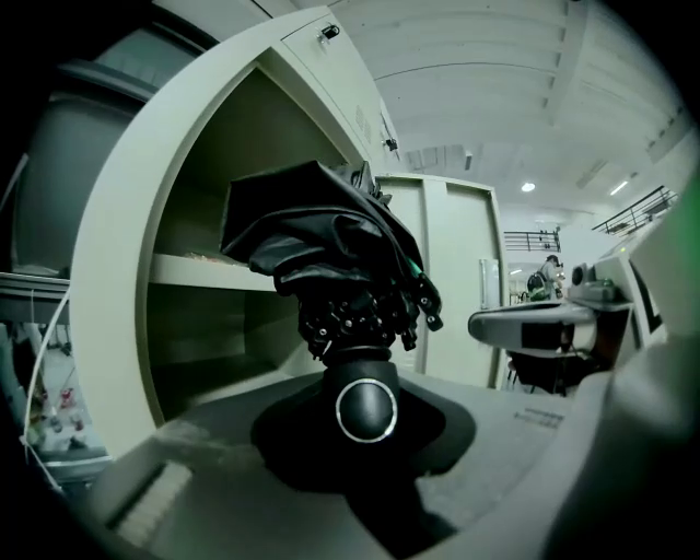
- the spot at pixel 421,177 depth from viewpoint: 0.25 m
- the spot at pixel 500,220 camera distance: 0.24 m
- the spot at pixel 319,263 depth: 0.08 m
- est. distance the spot at pixel 343,156 to the spot at pixel 501,258: 0.32 m
- farther target (the spot at pixel 501,258, the spot at pixel 334,137): the spot at pixel 501,258
- the spot at pixel 343,156 camera range: 0.23 m
- the spot at pixel 470,266–the spot at pixel 319,263 distance: 0.27 m
